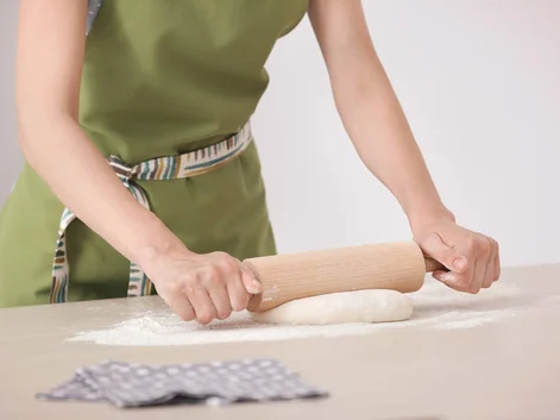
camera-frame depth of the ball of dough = 2.03 m
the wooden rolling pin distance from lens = 2.12 m
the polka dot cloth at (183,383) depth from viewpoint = 1.61 m
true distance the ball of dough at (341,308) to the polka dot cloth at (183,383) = 0.47 m
